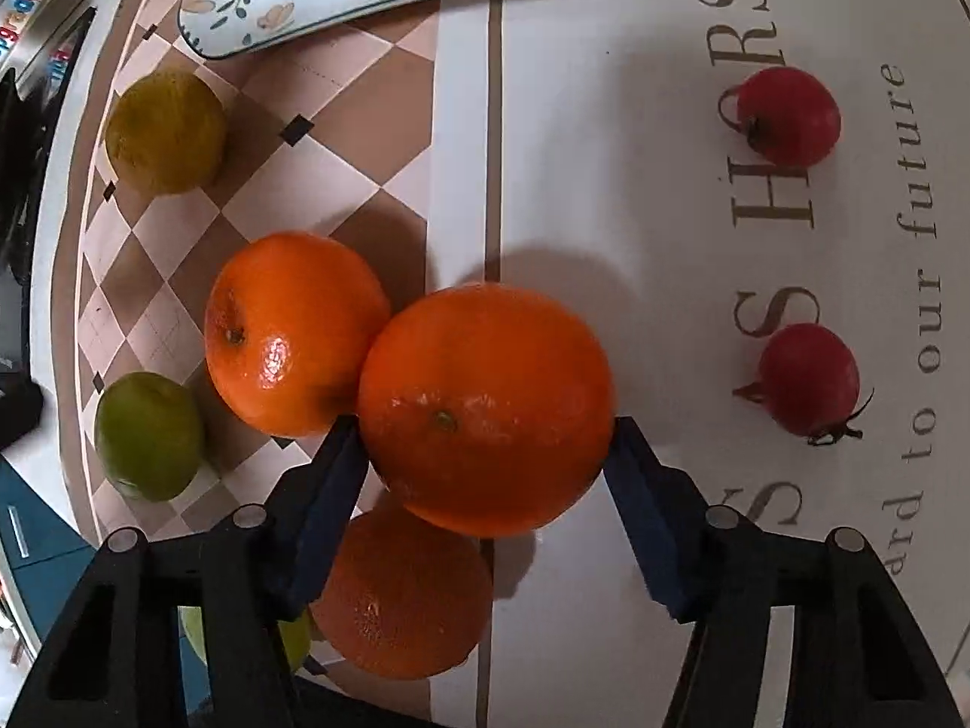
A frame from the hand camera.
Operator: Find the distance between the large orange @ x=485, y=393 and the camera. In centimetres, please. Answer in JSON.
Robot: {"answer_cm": 9.1}
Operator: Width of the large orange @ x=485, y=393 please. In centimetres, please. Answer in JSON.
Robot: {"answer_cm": 5.8}
